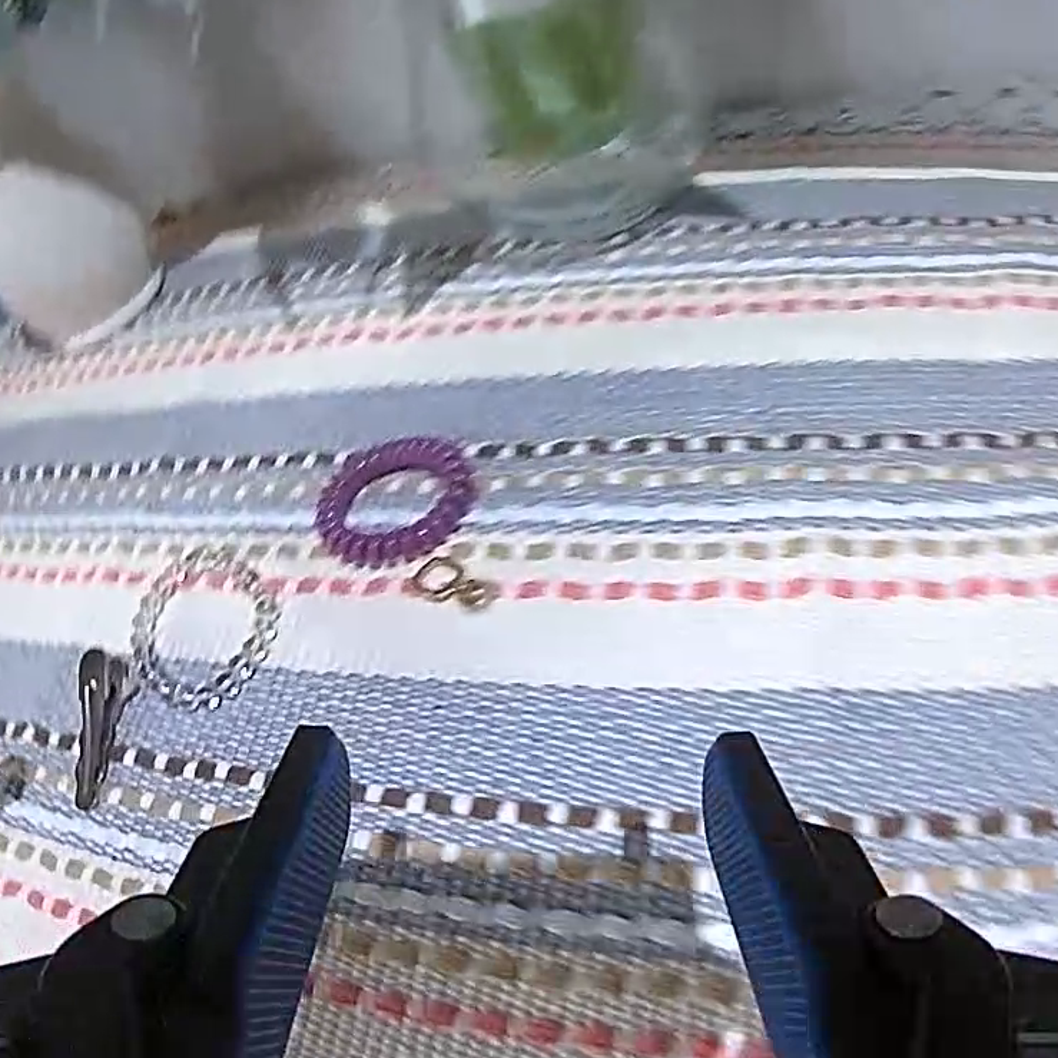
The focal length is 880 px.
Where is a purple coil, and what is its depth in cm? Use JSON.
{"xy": [433, 455], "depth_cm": 30.7}
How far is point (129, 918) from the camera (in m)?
0.072
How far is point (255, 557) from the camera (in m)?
0.299
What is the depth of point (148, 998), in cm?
6.4
